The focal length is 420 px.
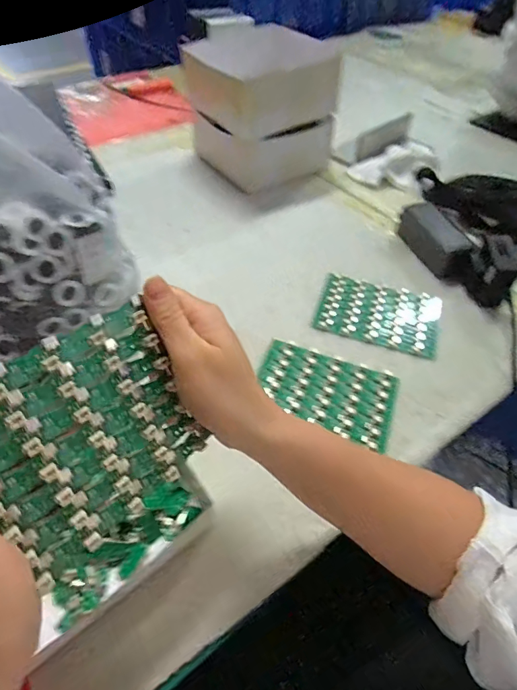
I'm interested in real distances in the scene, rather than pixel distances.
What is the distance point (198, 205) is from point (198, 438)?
0.517 m

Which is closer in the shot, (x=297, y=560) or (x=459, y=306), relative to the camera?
(x=297, y=560)

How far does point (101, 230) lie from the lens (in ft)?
1.355

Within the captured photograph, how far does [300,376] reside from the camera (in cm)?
49.9

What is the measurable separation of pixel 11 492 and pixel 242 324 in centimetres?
35.9

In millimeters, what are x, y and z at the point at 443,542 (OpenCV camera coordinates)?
(139, 148, 319)

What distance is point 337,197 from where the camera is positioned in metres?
0.769

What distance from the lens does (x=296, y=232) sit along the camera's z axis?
67.8cm

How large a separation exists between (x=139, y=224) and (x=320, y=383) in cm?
39.1

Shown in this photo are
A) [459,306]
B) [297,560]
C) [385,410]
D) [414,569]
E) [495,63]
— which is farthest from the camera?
[495,63]

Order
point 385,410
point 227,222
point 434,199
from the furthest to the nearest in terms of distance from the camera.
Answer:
point 434,199
point 227,222
point 385,410

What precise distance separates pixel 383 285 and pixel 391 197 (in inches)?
9.90

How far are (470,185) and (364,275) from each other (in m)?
0.305

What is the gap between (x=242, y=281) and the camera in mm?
605

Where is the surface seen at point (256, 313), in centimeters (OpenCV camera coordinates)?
(-0.2, -4.2, 56.3)

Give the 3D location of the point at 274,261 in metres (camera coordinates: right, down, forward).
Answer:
(0.025, -0.124, 0.636)

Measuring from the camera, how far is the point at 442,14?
1.700 meters

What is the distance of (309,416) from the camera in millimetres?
467

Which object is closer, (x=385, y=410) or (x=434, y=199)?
(x=385, y=410)

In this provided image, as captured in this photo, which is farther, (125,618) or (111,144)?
(111,144)

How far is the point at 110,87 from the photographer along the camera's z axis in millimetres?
1036

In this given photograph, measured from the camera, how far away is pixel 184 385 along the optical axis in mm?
268

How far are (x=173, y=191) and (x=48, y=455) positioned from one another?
61.6cm
